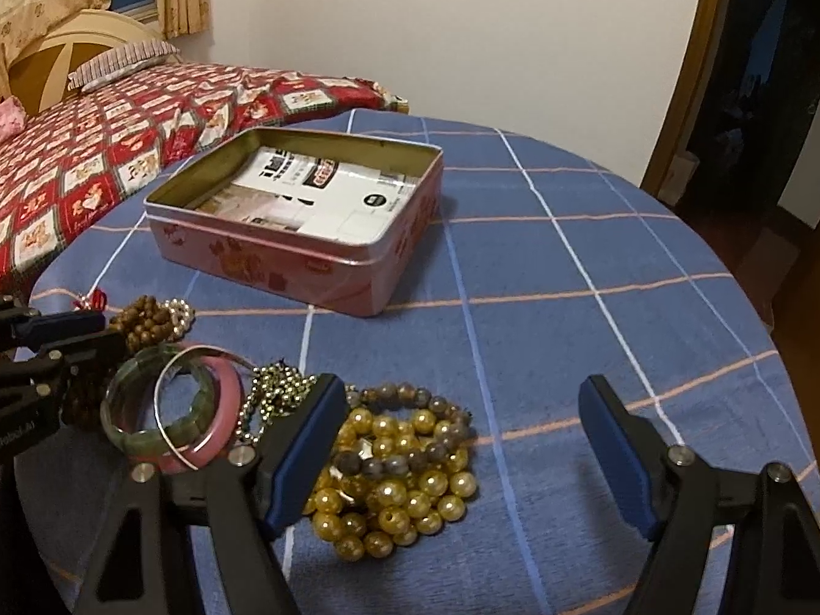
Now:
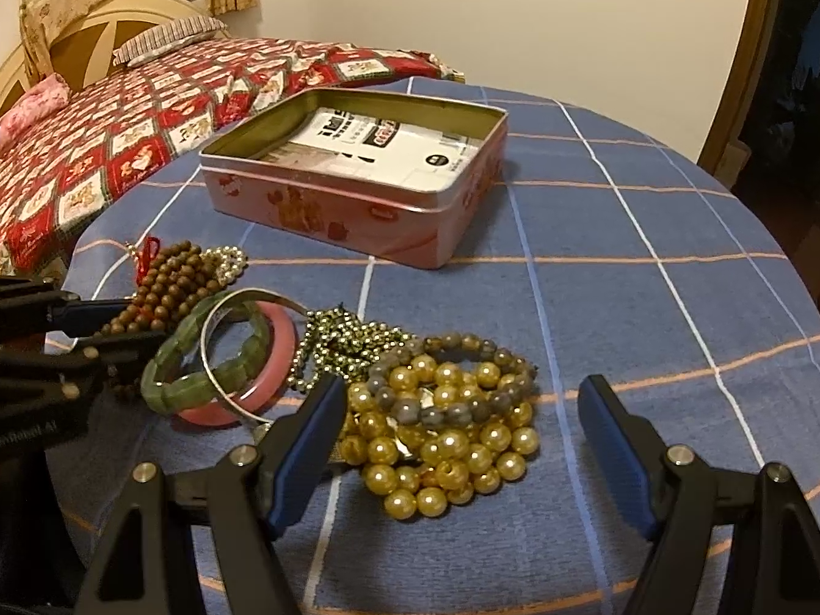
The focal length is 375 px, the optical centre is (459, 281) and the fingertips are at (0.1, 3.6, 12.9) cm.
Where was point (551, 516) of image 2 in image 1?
[493, 553]
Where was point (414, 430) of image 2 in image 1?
[355, 481]
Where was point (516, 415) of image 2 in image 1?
[452, 461]
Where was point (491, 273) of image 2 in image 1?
[427, 318]
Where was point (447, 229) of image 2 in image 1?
[381, 279]
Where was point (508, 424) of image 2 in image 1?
[445, 470]
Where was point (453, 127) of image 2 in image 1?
[391, 165]
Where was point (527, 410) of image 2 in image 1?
[462, 455]
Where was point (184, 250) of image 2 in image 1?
[133, 305]
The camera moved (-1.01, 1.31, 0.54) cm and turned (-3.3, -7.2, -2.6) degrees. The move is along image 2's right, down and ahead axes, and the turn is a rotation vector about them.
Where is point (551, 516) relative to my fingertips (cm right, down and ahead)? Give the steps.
Same point in image 1: (493, 553)
Lens distortion: too large to triangulate
Estimated depth ≈ 11.4 cm
Right of the camera ≈ 3.4 cm
Down from the camera ≈ 8.5 cm
Offset = (right, down, depth) - fingertips = (3.4, 8.5, 11.4) - (0.1, 3.6, 12.9) = (3.3, 4.9, -1.5) cm
Is that point where the fingertips would close? no
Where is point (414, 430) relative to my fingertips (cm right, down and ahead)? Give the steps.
Same point in image 1: (355, 481)
Lens distortion: too large to triangulate
Estimated depth ≈ 11.9 cm
Right of the camera ≈ -1.5 cm
Down from the camera ≈ 5.0 cm
Offset = (right, down, depth) - fingertips = (-1.5, 5.0, 11.9) - (0.1, 3.6, 12.9) = (-1.6, 1.4, -1.0) cm
Is that point where the fingertips would close? maybe
